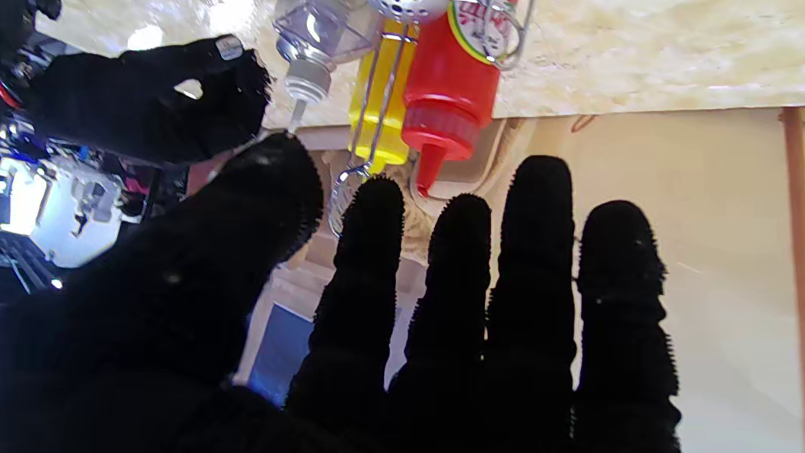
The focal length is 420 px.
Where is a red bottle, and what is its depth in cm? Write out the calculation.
Location: (450, 92)
Edges: (433, 183), (459, 43)
Size in the image = √((459 − 433)² + (183 − 43)²) = 142 px
Actual size ≈ 6.7 cm
Depth = focal length × actual size / size in the image = 420 × 6.7 / 142 = 19.8 cm
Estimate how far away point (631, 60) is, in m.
0.330
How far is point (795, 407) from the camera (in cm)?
30.3
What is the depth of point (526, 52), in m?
0.357
